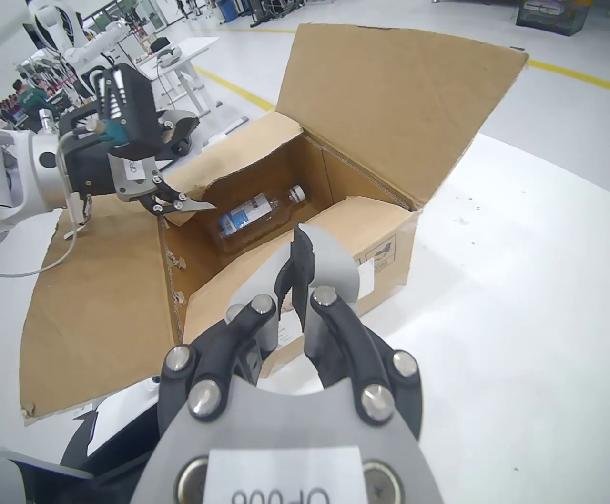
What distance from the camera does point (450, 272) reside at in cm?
30.3

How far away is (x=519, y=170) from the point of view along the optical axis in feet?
1.134

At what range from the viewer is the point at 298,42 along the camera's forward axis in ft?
0.980

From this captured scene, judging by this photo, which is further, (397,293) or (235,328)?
(397,293)

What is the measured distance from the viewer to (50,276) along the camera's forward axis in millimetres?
223

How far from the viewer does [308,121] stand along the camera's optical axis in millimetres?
307

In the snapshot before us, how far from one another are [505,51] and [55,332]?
1.372ft

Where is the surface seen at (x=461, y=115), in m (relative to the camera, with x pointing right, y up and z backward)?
(0.129, 0.101, -0.170)

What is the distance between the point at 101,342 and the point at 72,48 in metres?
2.024

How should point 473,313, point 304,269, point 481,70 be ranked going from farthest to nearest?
1. point 473,313
2. point 481,70
3. point 304,269

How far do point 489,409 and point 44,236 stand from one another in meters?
3.217

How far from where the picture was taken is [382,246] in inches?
8.24

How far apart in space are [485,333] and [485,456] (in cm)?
12.3

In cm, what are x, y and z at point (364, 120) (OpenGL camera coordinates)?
(7.2, 13.2, -24.0)

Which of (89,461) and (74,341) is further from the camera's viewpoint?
(89,461)

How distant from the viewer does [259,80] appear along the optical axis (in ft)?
8.246

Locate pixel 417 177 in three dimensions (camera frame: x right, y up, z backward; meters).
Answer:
(0.110, 0.061, -0.204)

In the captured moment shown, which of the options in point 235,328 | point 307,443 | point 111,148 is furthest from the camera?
point 111,148

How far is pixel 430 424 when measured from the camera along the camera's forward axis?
0.229 meters

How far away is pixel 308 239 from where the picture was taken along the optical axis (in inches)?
4.09

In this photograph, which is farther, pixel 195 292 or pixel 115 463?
pixel 115 463

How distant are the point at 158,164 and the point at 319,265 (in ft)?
7.643

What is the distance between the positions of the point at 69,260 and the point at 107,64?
2232mm
